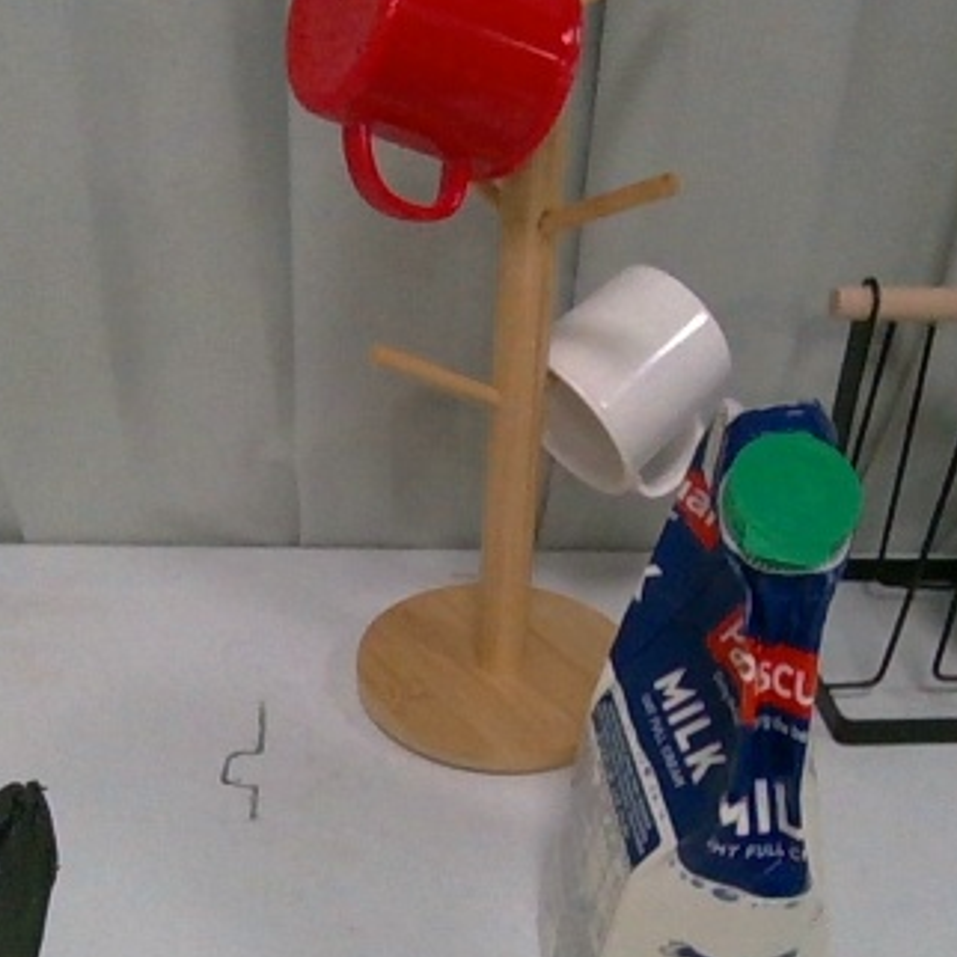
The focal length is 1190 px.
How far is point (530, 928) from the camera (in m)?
0.416
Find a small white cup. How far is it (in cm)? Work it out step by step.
Position in the image: (640, 358)
Opposite edges: (578, 476), (683, 282)
Size in the image = √((683 - 578)² + (476 - 282)²) = 221 px
Physical size ≈ 8.9 cm
Depth = focal length × physical size / size in the image = 1190 × 8.9 / 221 = 47.9 cm
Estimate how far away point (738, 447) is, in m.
0.286
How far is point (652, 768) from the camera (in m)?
0.328
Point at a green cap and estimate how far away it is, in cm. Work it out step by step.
Position in the image: (795, 491)
Opposite edges: (726, 500), (860, 500)
Size in the image = 860 - 726 = 134 px
Physical size ≈ 2.9 cm
Depth = focal length × physical size / size in the image = 1190 × 2.9 / 134 = 25.8 cm
